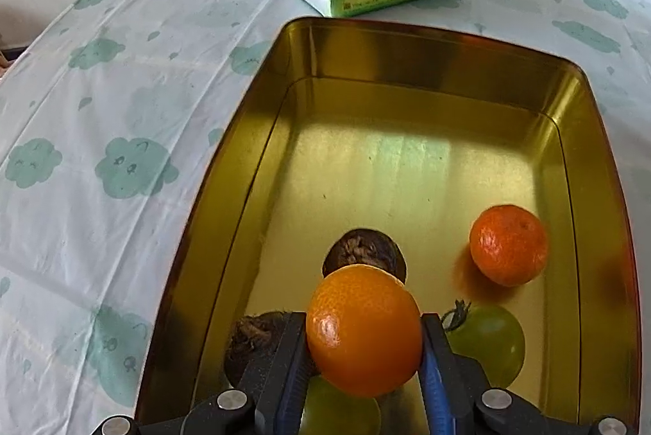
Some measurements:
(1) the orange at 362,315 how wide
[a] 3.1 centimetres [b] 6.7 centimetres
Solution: a
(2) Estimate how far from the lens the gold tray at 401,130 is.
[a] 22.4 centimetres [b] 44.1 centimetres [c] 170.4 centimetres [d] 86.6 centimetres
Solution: a
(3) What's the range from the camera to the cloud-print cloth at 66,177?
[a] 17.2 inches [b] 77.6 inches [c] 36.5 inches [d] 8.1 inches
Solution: d
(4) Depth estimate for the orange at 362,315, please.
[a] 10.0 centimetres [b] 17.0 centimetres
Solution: a
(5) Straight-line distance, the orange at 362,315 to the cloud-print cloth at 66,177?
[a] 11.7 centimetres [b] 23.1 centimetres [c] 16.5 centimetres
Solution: b
